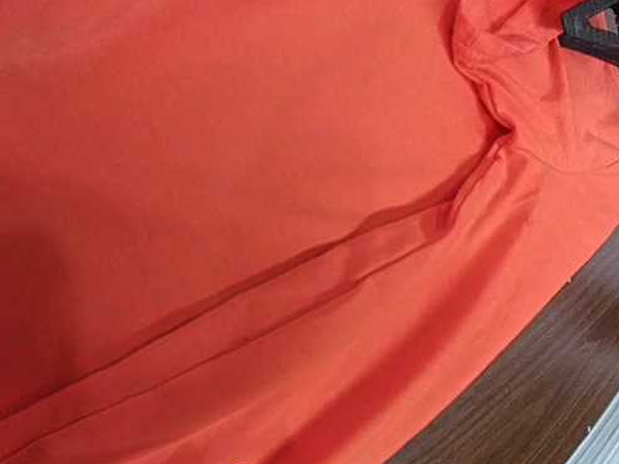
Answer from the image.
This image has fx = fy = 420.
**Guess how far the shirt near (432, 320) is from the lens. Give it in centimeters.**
Its depth is about 17.0 cm.

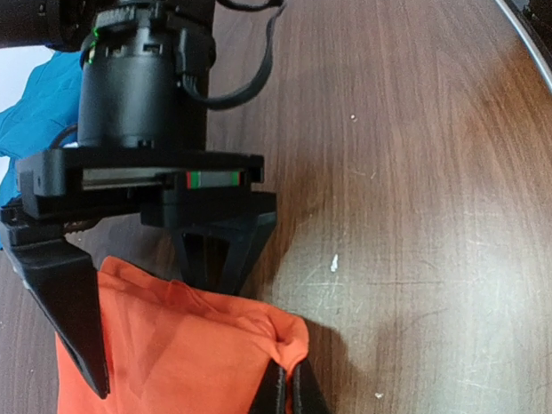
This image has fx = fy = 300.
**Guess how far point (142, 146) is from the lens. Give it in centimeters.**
Its depth is about 9.4 cm.

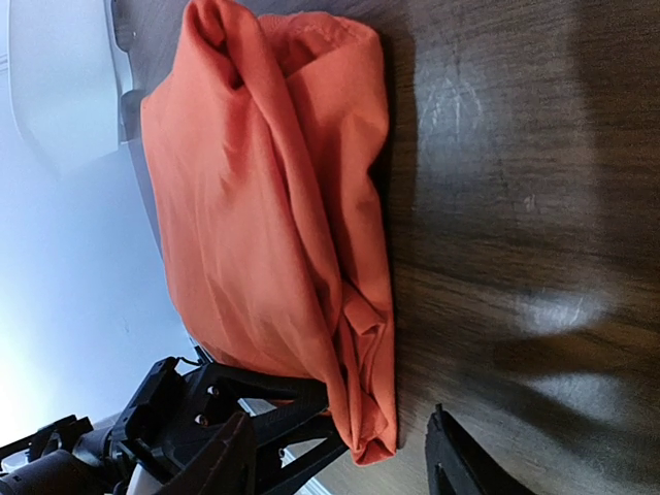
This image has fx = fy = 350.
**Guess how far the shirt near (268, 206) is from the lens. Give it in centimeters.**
Its depth is about 10.1 cm.

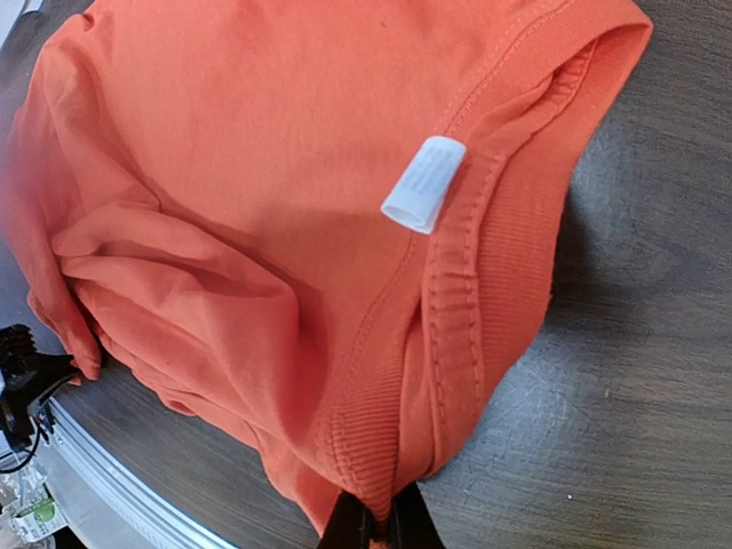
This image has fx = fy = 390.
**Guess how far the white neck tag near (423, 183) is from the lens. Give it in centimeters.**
Its depth is about 10.1 cm.

